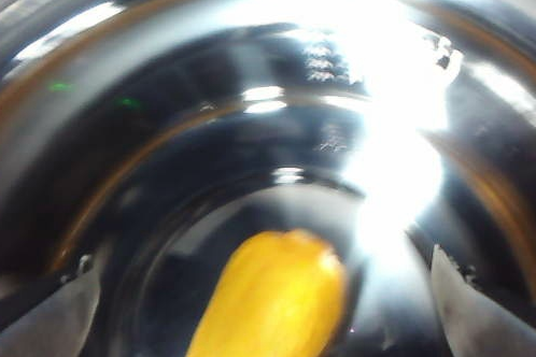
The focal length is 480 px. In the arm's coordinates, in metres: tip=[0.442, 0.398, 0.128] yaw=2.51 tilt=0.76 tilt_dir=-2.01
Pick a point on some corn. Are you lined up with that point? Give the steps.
Corn: at (261, 334)
Spot straight below the gripper: (279, 283)
Error right in the picture ≈ -0.006 m
Error up in the picture ≈ -0.016 m
Picture right, in the arm's axes = (cos(yaw), sin(yaw)) = (cos(2.51), sin(2.51)) = (-0.807, 0.590)
Picture up, in the arm's axes = (-sin(yaw), cos(yaw)) = (-0.590, -0.807)
Move = error right · picture right + error up · picture up = -0.006 · (-0.807, 0.590) + (-0.016) · (-0.590, -0.807) = (0.014, 0.009) m
Target = tip + move = (0.442, 0.398) + (0.014, 0.009) = (0.456, 0.407) m
Distance to move = √(0.014² + 0.009²) = 0.017 m
Lined up (within 0.02 m)? 0.017 < 0.02, so yes
